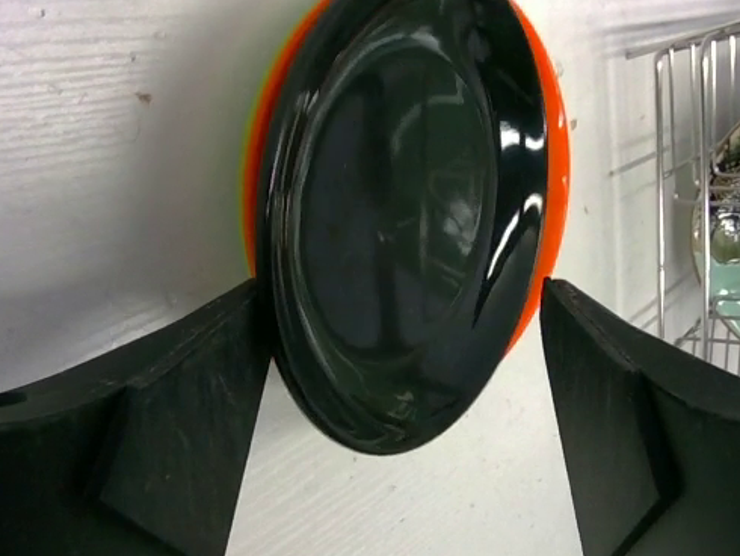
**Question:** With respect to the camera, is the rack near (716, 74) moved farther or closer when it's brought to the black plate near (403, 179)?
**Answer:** closer

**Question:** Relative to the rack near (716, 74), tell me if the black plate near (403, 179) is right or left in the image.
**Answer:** left

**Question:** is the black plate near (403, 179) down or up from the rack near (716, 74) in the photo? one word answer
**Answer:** down

